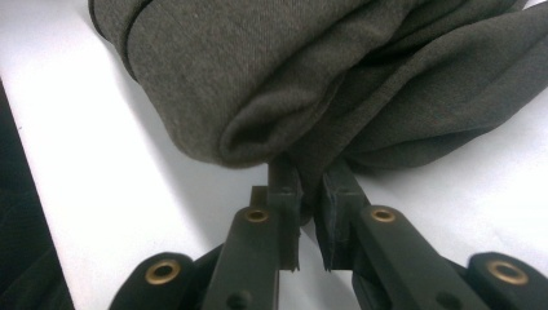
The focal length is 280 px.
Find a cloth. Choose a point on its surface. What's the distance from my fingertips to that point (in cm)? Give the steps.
Where the fingertips would meet: pixel (295, 171), depth ≈ 11.2 cm
Cloth: pixel (370, 80), depth ≈ 8.6 cm
Forward = object depth − fingertip depth = 8.6 − 11.2 = -2.6 cm
Right of the fingertips ≈ 2.1 cm
Down from the fingertips ≈ -2.9 cm
Distance = √(forward² + right² + down²) = √((-2.6)² + 2.1² + (-2.9)²) = 4.4 cm
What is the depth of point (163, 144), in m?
0.147
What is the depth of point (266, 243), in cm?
6.6
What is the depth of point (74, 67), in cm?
18.3
